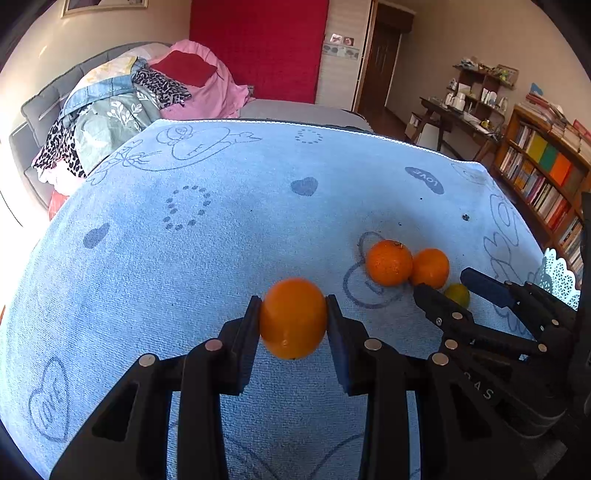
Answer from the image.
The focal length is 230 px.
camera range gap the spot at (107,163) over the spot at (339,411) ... 0.144 m
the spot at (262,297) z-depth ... 0.157 m
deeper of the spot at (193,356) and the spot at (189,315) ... the spot at (189,315)
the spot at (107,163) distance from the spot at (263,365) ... 0.365 m
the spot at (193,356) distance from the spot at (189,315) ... 0.080 m
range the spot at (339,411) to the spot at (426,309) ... 0.087 m
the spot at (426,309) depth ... 0.130 m
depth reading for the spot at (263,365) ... 0.125 m
